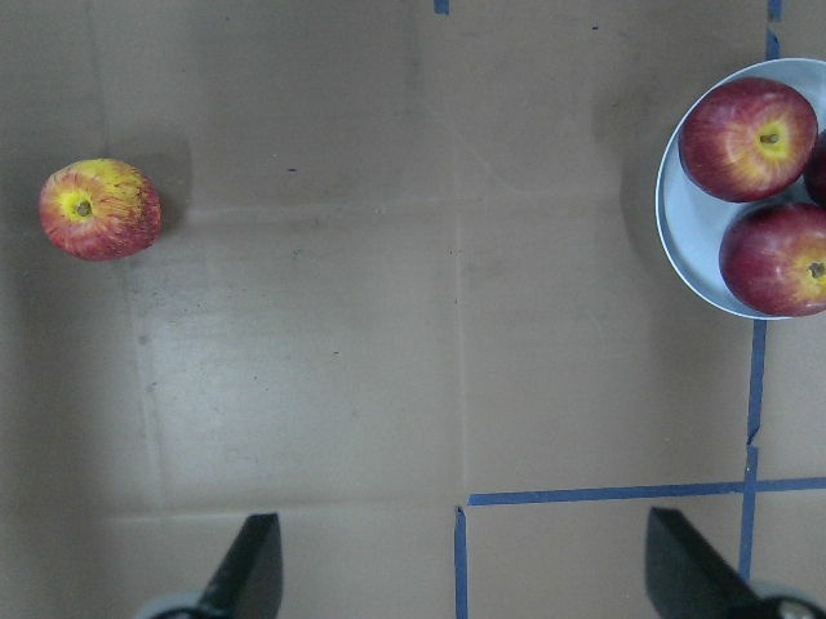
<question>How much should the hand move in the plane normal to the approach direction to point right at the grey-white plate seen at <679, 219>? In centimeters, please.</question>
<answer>right: 18 centimeters, then up: 9 centimeters</answer>
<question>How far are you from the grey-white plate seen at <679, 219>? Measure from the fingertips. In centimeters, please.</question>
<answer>35 centimeters</answer>
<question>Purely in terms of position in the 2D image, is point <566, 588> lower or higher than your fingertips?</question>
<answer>lower</answer>
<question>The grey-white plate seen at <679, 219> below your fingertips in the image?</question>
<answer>no</answer>
